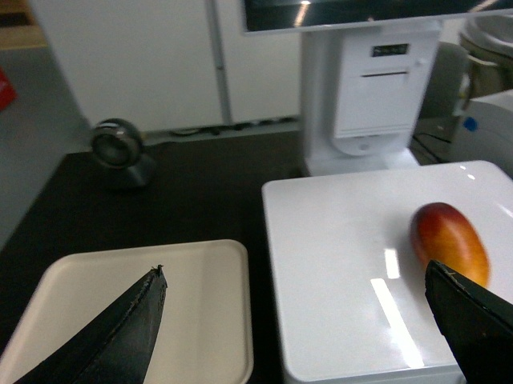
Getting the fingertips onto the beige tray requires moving nine centimetres to the left, twenty-eight centimetres down and twenty centimetres forward.
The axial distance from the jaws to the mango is eighteen centimetres.
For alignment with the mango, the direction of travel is right.
